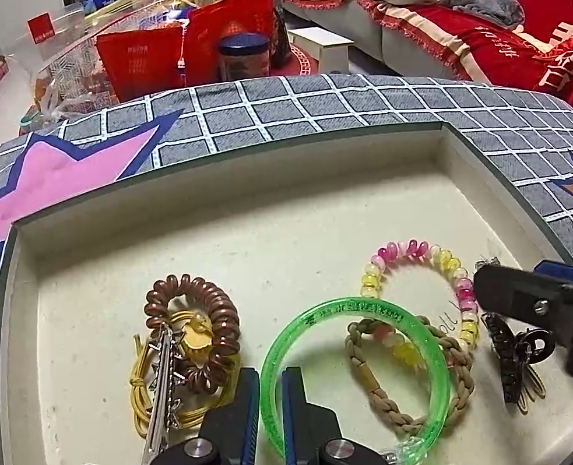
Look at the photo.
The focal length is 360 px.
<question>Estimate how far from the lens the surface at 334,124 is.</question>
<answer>0.290 metres</answer>
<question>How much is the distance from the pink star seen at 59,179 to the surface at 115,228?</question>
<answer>0.105 metres</answer>
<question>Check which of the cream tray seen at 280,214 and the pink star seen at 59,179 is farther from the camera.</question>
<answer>the pink star</answer>
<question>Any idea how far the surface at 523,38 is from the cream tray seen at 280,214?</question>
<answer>1.444 metres</answer>
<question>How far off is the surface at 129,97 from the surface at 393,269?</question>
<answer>0.590 metres</answer>
